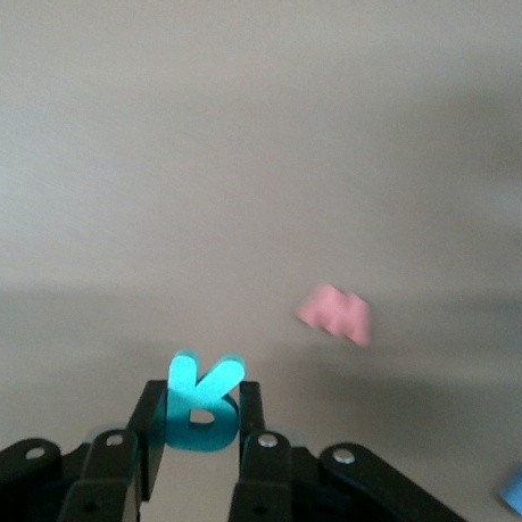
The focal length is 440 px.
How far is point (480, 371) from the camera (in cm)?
24.2
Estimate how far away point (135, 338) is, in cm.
25.1
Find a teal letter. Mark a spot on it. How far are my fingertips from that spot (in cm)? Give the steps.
Where the fingertips would meet: at (202, 420), depth ≈ 16.4 cm
Teal letter: at (201, 407), depth ≈ 15.0 cm
Ahead = object depth - fingertip depth = 15.0 - 16.4 = -1.4 cm
Right of the fingertips ≈ 0.1 cm
Down from the fingertips ≈ -1.0 cm
Total distance = √(ahead² + right² + down²) = √((-1.4)² + 0.1² + (-1.0)²) = 1.7 cm
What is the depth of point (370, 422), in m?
0.24
